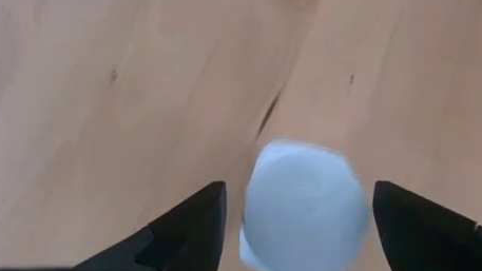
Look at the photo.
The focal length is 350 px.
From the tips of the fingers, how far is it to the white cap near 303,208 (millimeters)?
2
